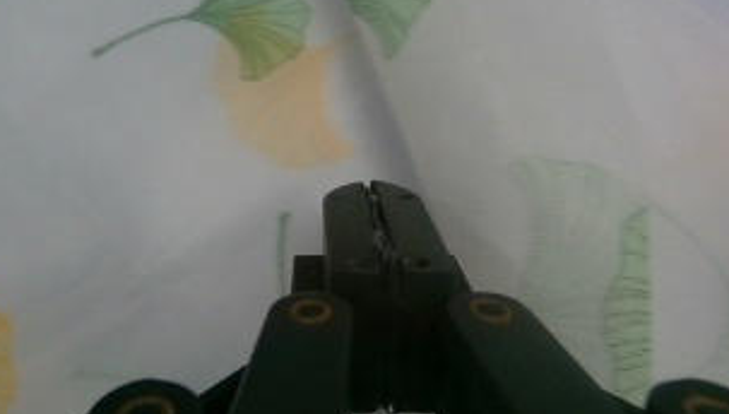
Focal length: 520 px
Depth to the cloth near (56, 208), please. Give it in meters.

Approximately 0.125 meters.

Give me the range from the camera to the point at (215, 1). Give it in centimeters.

Approximately 15.1 centimeters.

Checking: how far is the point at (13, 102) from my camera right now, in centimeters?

Approximately 13.5 centimeters.

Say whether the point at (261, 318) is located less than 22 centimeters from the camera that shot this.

Yes.

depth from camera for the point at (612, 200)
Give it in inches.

Approximately 5.3 inches.

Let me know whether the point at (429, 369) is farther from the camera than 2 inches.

Yes.

